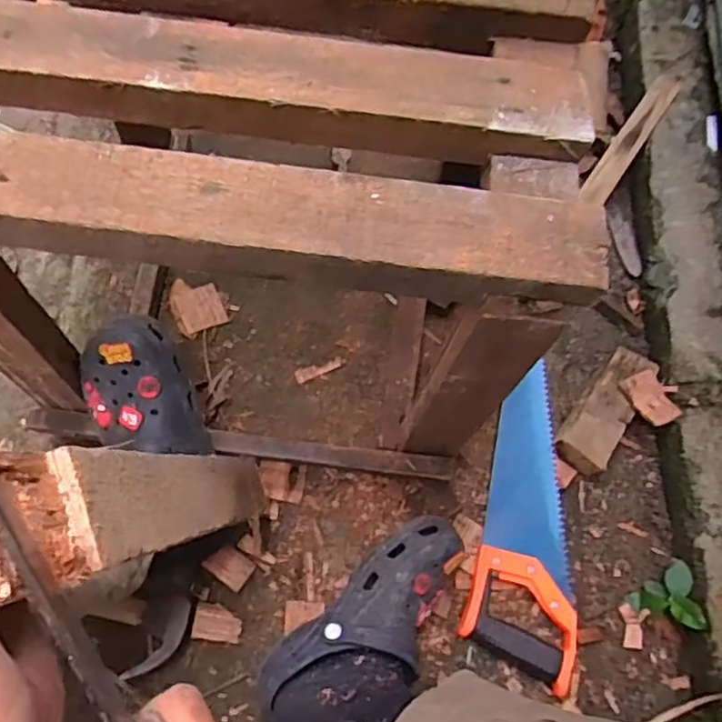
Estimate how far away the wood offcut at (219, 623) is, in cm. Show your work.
Endpoints: (193, 621), (242, 630)
Real size ≈ 5.3 cm
Apparent size = √((242 − 193)² + (630 − 621)²) = 50 px
Focal length ≈ 680 px
Depth = focal length × real size / apparent size = 680 × 5.3 / 50 = 72.1 cm
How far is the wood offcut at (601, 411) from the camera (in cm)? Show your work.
Endpoints: (634, 352), (573, 467)
Real size ≈ 15.6 cm
Apparent size = √((634 − 573)² + (467 − 352)²) = 130 px
Depth = focal length × real size / apparent size = 680 × 15.6 / 130 = 81.6 cm
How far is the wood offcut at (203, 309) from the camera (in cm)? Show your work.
Endpoints: (178, 279), (200, 332)
Real size ≈ 7.3 cm
Apparent size = √((200 − 178)² + (332 − 279)²) = 57 px
Depth = focal length × real size / apparent size = 680 × 7.3 / 57 = 87.1 cm
